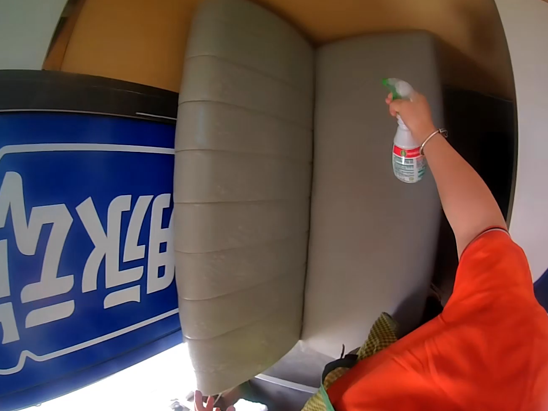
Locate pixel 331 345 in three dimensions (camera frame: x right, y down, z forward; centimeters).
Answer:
(22.9, 54.8, 89.4)

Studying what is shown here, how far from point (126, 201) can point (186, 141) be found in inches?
7.75

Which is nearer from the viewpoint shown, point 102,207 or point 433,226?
point 102,207

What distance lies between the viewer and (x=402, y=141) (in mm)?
460

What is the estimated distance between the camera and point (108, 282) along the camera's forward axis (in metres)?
0.490

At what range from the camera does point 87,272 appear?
0.445 meters

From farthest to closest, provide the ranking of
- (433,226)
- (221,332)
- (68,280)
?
(433,226)
(221,332)
(68,280)

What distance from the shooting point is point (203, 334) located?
1.950ft

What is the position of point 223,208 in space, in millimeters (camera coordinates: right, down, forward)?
(-118, 5, 591)

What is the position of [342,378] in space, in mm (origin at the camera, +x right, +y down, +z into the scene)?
(121, 299, 365)

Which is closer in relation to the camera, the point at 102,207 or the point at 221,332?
the point at 102,207

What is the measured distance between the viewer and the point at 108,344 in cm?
47.3

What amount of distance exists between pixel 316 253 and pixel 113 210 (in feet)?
2.254

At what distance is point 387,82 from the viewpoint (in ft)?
1.373

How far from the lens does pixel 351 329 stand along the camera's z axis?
86.3 cm

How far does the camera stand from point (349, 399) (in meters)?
0.204

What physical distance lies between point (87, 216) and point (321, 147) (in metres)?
0.733

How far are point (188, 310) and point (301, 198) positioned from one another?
477mm

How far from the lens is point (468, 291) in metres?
0.203

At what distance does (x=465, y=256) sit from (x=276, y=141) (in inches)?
19.80

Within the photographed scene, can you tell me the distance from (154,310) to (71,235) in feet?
1.018

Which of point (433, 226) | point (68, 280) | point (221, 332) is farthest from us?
point (433, 226)
